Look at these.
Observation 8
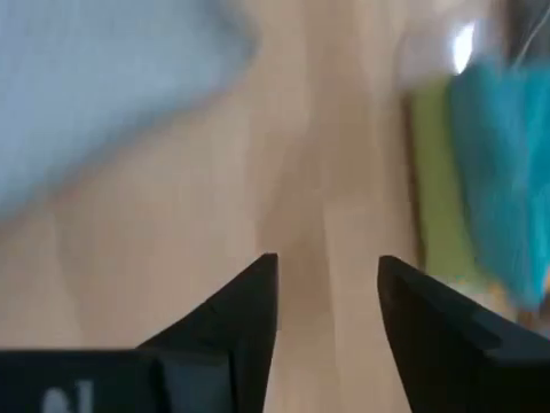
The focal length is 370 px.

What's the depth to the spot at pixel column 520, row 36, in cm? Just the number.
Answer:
33.4
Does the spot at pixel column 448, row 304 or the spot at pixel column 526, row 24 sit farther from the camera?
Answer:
spot at pixel column 526, row 24
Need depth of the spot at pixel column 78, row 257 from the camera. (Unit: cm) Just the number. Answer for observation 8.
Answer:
16.7
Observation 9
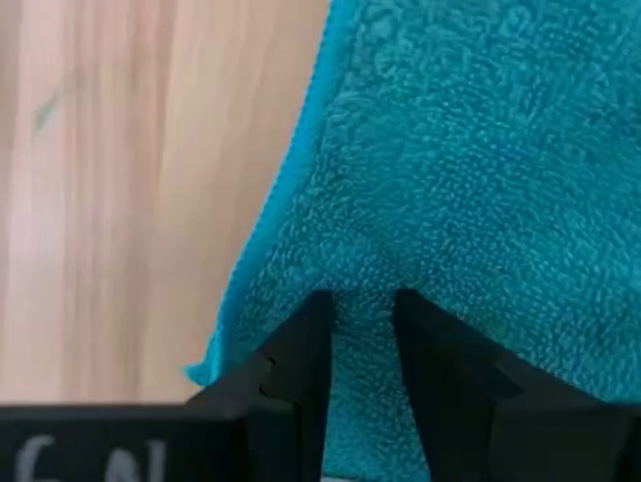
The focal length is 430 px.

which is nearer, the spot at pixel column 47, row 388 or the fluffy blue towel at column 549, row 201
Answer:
fluffy blue towel at column 549, row 201
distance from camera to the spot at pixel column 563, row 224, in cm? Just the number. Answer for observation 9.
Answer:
8.8
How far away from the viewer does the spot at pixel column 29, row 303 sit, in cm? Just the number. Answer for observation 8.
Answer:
15.9
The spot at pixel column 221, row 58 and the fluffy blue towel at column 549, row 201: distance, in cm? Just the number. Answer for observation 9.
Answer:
7.4
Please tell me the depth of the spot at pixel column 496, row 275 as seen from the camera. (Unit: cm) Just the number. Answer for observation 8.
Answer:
22.9
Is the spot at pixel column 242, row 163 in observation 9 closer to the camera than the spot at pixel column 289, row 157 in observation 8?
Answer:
yes
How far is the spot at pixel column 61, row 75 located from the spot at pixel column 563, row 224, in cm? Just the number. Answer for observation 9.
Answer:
11.3
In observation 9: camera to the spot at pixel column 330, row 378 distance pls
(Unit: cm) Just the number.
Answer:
9.0
